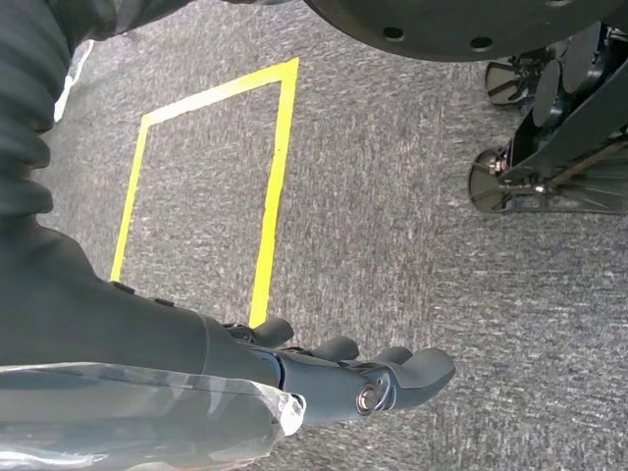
- I'm checking: the point at (562, 194) further than 270 mm from the camera?
= Yes
- Depth estimate for the point at (533, 177), please. Report lengths in mm.
= 584
- Camera-to-point at (531, 178) range? Report lengths in mm.
= 585
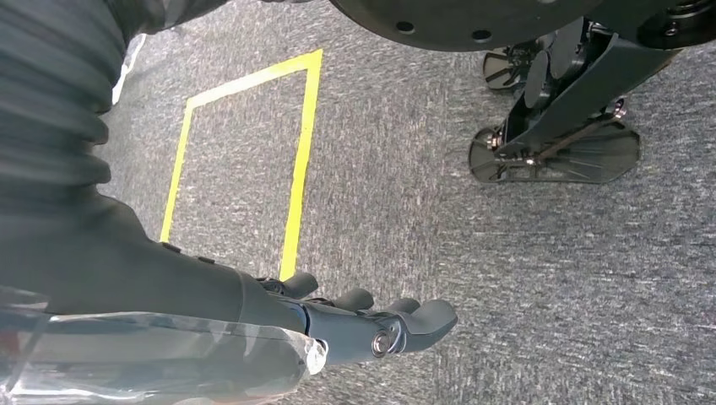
- I'm checking: the point at (642, 69) further than 510 mm from the camera?
= No
- Depth estimate for the point at (597, 93), please. Report lengths in mm.
= 326
- Camera-to-point at (527, 158) range? Report lengths in mm.
= 606
